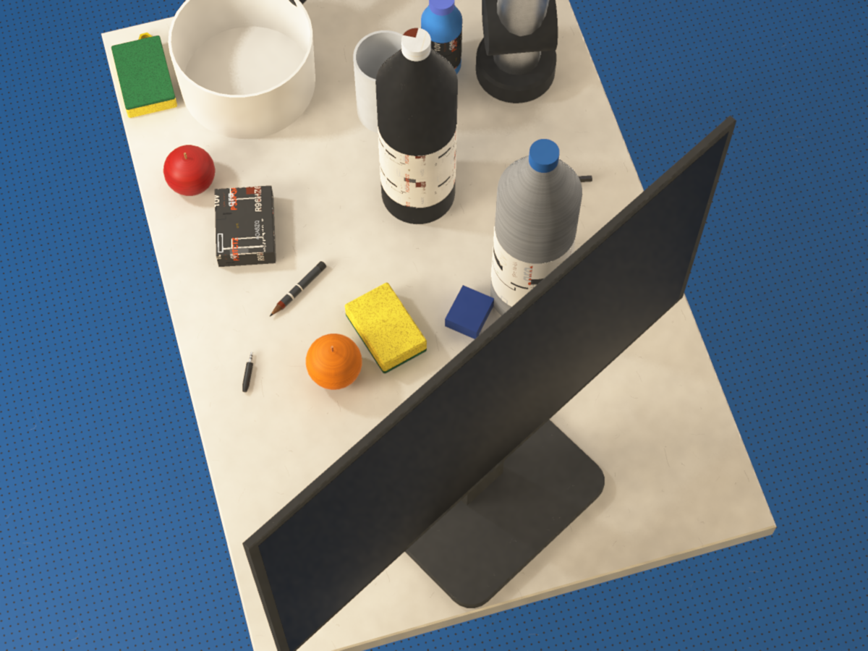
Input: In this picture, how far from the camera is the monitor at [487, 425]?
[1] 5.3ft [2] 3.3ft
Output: [1] 5.3ft
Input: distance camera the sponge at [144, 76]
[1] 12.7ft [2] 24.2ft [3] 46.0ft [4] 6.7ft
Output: [4] 6.7ft
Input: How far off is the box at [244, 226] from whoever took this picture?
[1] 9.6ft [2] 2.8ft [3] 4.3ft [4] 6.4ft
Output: [4] 6.4ft
